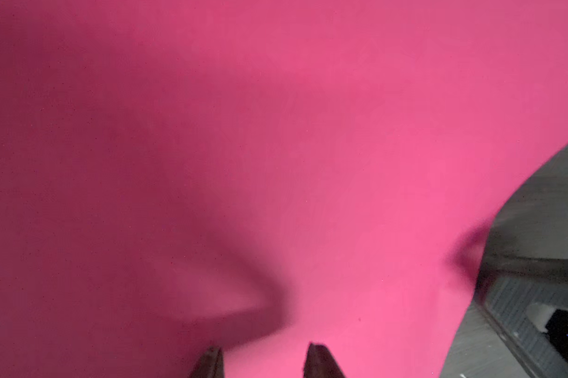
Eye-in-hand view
How far is it from the fingertips to the pink paper located at (209, 205)?
A. 2.7 centimetres
B. 5.1 centimetres
C. 9.5 centimetres
B
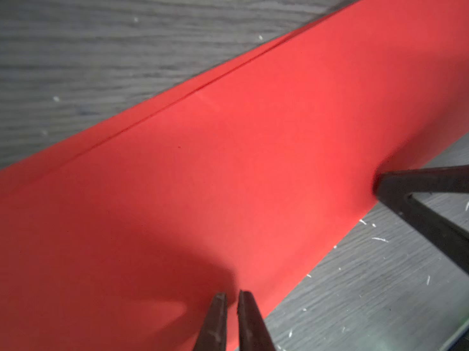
How far is it from the fingertips to the red paper located at (77, 258)?
A. 6.2 centimetres
B. 3.3 centimetres
A
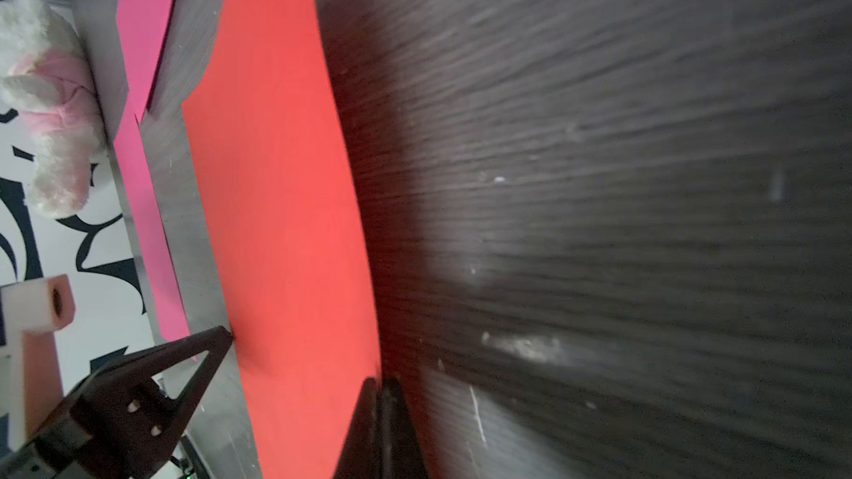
How far is it from the fingertips to the red sheet located at (262, 120)?
A. 10.9 centimetres
B. 35.2 centimetres
C. 63.2 centimetres
D. 19.6 centimetres
A
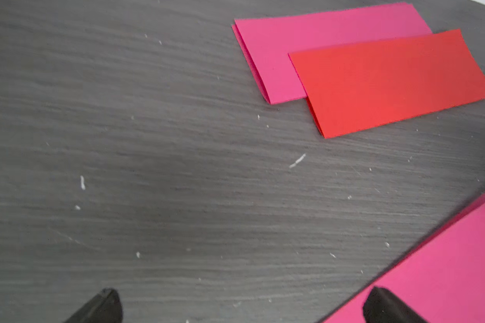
How far is it from the fingertips to the pink paper located at (476, 281)?
A. 29.5 centimetres
B. 56.9 centimetres
C. 109.5 centimetres
A
